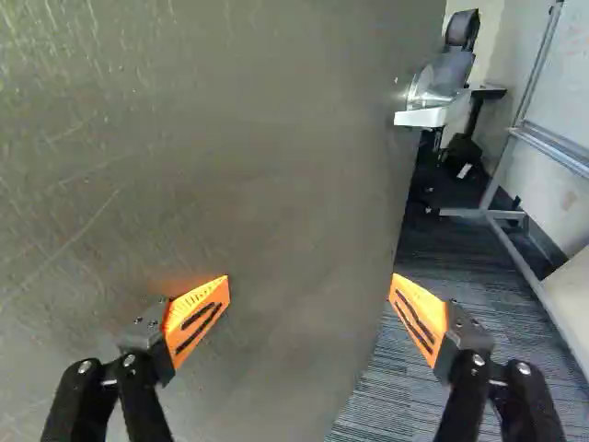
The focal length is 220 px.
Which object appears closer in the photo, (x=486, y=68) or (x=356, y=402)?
(x=356, y=402)

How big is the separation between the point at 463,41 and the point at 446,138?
1.351m

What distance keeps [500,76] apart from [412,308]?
279.6 centimetres

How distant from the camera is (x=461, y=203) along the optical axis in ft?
5.947

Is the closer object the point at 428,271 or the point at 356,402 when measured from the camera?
the point at 356,402

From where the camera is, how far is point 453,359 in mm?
109

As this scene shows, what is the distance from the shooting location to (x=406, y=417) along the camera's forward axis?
78.4cm

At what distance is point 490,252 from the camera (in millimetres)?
1353

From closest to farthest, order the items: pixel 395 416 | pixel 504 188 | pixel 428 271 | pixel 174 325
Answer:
pixel 174 325 < pixel 395 416 < pixel 428 271 < pixel 504 188

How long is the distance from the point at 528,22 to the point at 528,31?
0.069m

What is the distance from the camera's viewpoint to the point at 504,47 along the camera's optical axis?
5.965 feet

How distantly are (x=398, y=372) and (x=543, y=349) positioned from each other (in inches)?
25.10

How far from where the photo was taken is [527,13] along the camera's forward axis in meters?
1.502

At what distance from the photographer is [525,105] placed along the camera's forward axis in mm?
1137

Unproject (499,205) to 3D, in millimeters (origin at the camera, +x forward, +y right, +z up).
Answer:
(1701, 1539, 194)

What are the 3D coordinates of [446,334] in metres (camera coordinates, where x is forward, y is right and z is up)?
(0.113, 0.075, -0.054)

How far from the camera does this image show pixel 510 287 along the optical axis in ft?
3.775

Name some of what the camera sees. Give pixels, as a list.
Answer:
- door (229,166)
